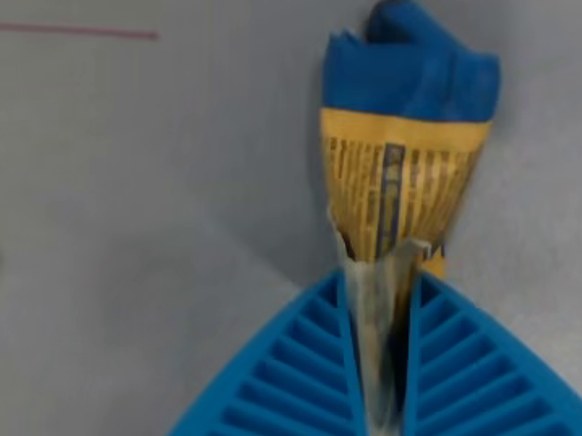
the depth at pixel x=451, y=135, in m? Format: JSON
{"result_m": 0.169}
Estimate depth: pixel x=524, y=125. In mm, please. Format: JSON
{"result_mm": 200}
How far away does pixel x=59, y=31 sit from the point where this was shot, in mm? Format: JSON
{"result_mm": 201}
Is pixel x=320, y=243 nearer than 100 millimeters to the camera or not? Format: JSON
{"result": false}
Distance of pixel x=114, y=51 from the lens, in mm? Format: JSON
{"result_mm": 201}
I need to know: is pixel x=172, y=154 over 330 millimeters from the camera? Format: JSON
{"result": false}
